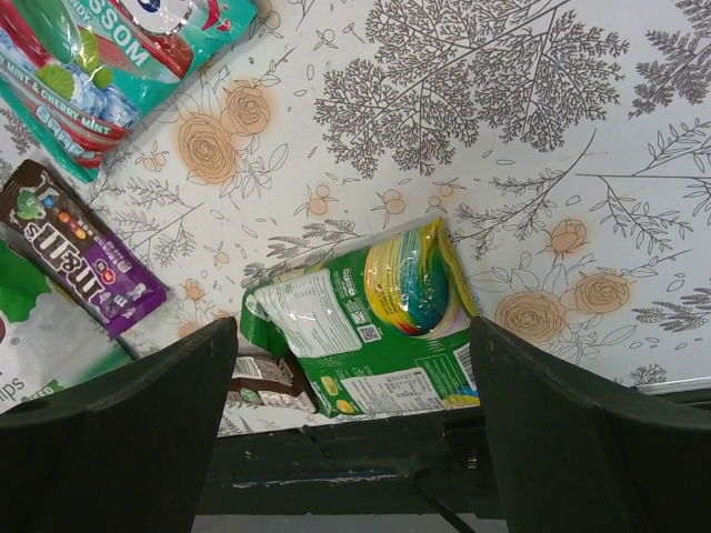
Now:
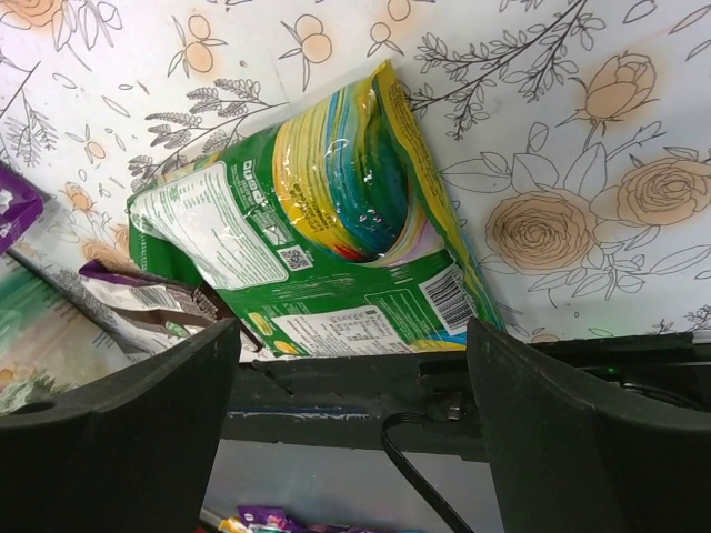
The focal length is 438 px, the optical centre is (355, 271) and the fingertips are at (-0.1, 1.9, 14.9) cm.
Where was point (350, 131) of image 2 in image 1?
[416, 253]
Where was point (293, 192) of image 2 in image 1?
[376, 289]
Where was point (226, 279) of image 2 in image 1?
[312, 349]
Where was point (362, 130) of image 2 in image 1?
[425, 253]
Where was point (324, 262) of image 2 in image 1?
[390, 336]
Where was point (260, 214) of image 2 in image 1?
[351, 303]
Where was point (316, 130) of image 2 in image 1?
[394, 251]
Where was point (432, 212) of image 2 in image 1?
[463, 303]
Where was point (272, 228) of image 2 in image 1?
[357, 312]
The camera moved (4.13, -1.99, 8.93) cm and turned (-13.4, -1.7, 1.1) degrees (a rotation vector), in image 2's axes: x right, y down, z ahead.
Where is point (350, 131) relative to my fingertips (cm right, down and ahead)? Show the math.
In image 1: (416, 253)
Lens distortion: small
With the camera's turn undone = (416, 253) rotated by (13.4, 1.7, -1.1) degrees = (431, 146)
Disparity in x = 431 - 350 = 81 px
Pixels from centre = 431 - 355 = 76 px
Depth = (focal length * move right - pixels from centre * move ahead) / disparity = (438 * 4.13 - 76 * 8.93) / 81 = (1808.94 - 678.68) / 81 = 1130.26 / 81 = 14.0 cm
Right of the camera = (x - centre x) * depth / focal length = (350 - 355) * 14.0 / 438 = -0.2 cm
Down from the camera = (y - centre y) * depth / focal length = (131 - 271) * 14.0 / 438 = -4.5 cm
From the fingertips = (right, down, depth) - fingertips = (-0.2, -4.5, 14.0) - (-0.1, 1.9, 14.9) = (-0.1, -6.4, -0.9) cm
Is that point where the fingertips would close? no
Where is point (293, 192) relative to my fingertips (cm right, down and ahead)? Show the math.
In image 1: (376, 289)
Lens distortion: small
With the camera's turn undone = (376, 289) rotated by (13.4, 1.7, -1.1) degrees = (389, 185)
Disparity in x = 389 - 293 = 96 px
Pixels from centre = 389 - 355 = 34 px
Depth = (focal length * move right - pixels from centre * move ahead) / disparity = (438 * 4.13 - 34 * 8.93) / 96 = (1808.94 - 303.62) / 96 = 1505.32 / 96 = 15.7 cm
Right of the camera = (x - centre x) * depth / focal length = (293 - 355) * 15.7 / 438 = -2.2 cm
Down from the camera = (y - centre y) * depth / focal length = (192 - 271) * 15.7 / 438 = -2.8 cm
From the fingertips = (right, down, depth) - fingertips = (-2.2, -2.8, 15.7) - (-0.1, 1.9, 14.9) = (-2.1, -4.7, 0.8) cm
Is that point where the fingertips would close? no
